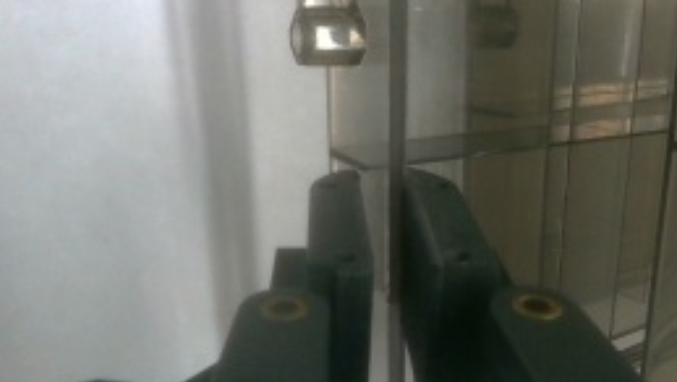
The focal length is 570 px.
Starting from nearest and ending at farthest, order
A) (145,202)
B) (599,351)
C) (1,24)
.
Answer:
1. (599,351)
2. (1,24)
3. (145,202)

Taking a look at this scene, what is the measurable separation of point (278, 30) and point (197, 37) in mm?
21

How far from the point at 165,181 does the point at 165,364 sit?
1.98 inches

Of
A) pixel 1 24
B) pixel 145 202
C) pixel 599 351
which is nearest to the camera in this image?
pixel 599 351

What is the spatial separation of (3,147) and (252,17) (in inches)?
2.53

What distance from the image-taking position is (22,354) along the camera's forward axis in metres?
0.134

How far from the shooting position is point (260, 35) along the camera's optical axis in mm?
142

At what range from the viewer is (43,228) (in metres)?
0.129

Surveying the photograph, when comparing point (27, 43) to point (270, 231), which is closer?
point (27, 43)

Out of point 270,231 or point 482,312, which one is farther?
point 270,231

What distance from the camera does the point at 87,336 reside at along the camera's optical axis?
140mm

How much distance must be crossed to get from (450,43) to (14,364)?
14.1 centimetres

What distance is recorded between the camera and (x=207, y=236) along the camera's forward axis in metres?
0.148

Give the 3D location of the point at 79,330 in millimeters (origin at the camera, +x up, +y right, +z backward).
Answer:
(-34, -64, -139)

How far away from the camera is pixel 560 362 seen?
0.062m

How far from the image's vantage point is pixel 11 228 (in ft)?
0.414

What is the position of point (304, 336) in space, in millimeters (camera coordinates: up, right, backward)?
(-16, -4, -64)

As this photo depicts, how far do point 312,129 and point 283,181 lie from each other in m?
0.016

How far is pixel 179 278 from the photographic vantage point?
14.7 cm

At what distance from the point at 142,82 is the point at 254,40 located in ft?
0.097

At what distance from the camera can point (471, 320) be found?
77 millimetres

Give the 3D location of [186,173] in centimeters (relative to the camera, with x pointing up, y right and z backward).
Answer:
(0.4, -3.8, -14.1)

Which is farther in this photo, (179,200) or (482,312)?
(179,200)
